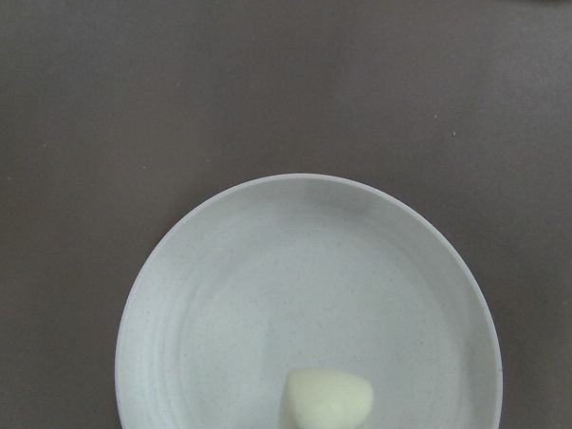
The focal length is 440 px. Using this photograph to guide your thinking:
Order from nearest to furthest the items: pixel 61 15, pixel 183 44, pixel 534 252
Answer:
pixel 534 252
pixel 183 44
pixel 61 15

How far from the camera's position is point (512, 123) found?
0.819 feet

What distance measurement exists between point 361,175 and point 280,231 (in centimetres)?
5.9

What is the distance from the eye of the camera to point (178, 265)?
258 millimetres

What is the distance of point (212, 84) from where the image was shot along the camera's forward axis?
0.956 feet

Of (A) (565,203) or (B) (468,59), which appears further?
(B) (468,59)

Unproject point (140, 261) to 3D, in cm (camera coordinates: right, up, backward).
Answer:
(-9.3, -3.0, -28.0)

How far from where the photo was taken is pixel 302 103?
277 mm

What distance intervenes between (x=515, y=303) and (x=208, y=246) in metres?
0.173

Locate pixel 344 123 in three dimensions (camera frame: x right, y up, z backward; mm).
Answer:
(36, 56, -269)

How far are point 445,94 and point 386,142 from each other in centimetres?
4.5

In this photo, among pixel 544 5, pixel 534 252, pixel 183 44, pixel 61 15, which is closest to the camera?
pixel 534 252

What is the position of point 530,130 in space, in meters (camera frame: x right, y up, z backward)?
(0.138, 0.048, -0.247)

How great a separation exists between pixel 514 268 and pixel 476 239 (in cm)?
2.4

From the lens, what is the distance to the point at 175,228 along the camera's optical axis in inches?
10.01

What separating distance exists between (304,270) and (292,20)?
164mm

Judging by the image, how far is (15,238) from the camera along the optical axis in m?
0.301

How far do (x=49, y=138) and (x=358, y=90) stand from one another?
21.5 centimetres

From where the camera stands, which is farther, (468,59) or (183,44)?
(183,44)

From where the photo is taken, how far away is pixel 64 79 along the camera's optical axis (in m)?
0.315

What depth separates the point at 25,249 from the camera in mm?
298

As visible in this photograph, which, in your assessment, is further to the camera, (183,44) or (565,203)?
(183,44)

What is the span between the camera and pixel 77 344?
0.279 meters
